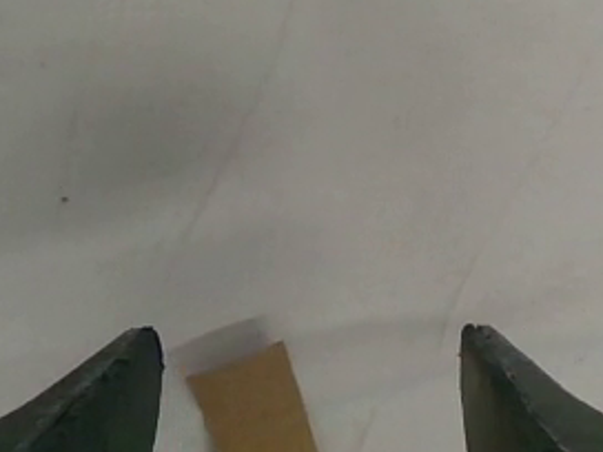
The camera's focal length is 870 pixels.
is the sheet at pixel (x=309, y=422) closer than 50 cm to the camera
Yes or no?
yes
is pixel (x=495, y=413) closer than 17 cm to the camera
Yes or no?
yes
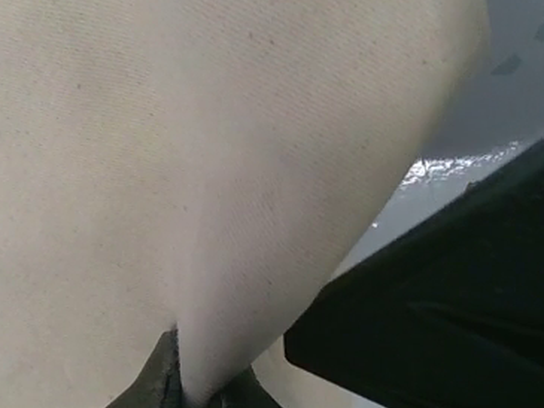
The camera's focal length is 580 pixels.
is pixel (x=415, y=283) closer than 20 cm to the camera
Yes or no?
yes
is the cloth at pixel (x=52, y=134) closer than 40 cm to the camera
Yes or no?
yes
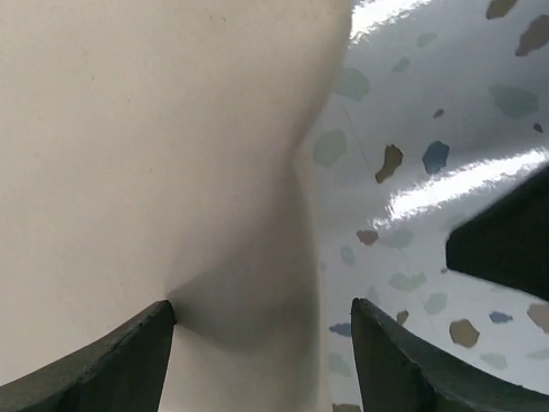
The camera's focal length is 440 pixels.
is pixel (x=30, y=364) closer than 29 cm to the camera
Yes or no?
yes
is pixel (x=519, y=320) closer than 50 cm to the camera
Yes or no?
yes
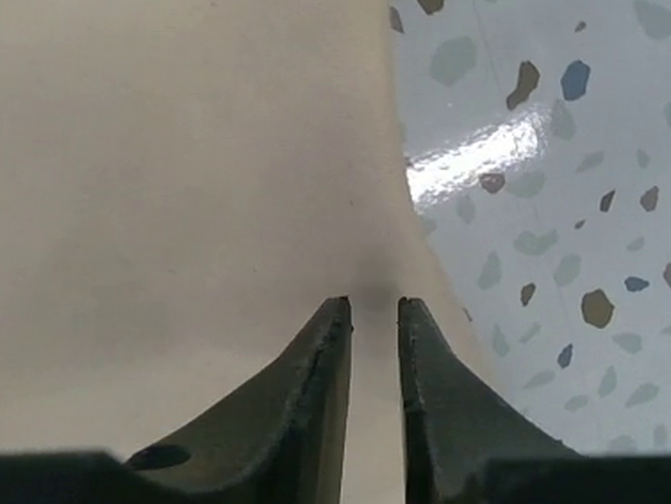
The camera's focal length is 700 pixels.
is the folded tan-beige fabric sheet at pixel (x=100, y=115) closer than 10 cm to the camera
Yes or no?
no
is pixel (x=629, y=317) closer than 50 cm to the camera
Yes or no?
yes
